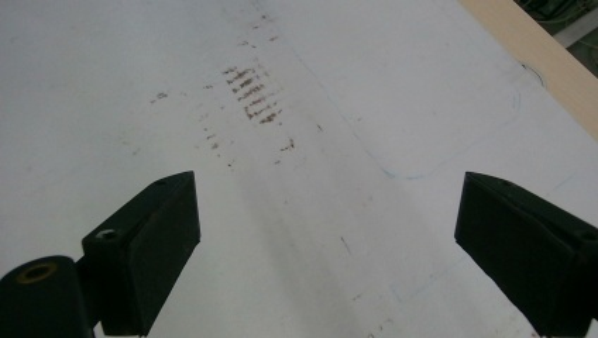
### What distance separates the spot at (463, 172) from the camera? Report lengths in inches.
10.7 inches

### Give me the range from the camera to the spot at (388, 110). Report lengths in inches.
11.5 inches

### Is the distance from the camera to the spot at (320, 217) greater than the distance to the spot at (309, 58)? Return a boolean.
False

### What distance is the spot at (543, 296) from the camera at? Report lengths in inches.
2.7 inches

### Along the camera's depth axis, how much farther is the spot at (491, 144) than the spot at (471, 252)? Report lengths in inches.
7.6 inches

